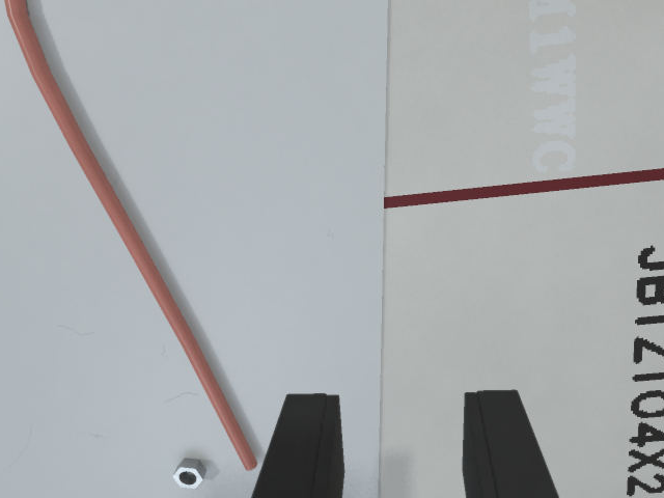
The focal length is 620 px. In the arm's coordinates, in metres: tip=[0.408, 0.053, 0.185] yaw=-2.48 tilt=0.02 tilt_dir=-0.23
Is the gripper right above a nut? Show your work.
Nut: pixel (187, 477)
Where the gripper would land: (402, 223)
Offset right in the image ≈ -0.082 m
Offset up in the image ≈ -0.099 m
Image right, in the arm's axes = (cos(yaw), sin(yaw)) = (cos(-2.48), sin(-2.48)) = (-0.789, -0.614)
Image up, in the arm's axes = (-sin(yaw), cos(yaw)) = (0.614, -0.789)
Move = offset right * image right + offset up * image up = -0.082 * (-0.789, -0.614) + (-0.099) * (0.614, -0.789) = (0.004, 0.128) m
Goal = tip + move = (0.408, 0.053) + (0.004, 0.128) = (0.412, 0.181) m
Distance to move = sqrt(0.004^2 + 0.128^2) = 0.128 m
Lined up (within 0.02 m)? 0.128 >= 0.02, so no
